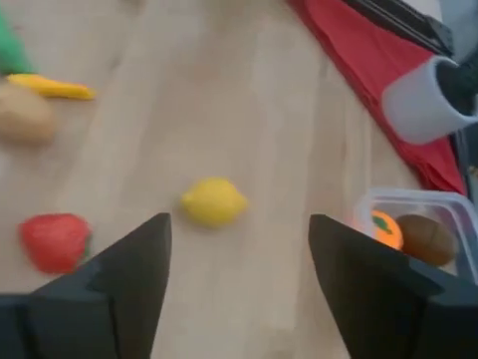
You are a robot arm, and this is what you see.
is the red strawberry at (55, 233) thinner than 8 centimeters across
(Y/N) Y
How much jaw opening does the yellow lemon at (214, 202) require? I'd put it at 4.6 centimeters.
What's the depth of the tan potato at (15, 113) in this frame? Roughly 23.1 centimeters from the viewpoint.
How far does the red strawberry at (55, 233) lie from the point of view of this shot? The camera is 21.3 centimeters from the red strawberry at (55, 233).
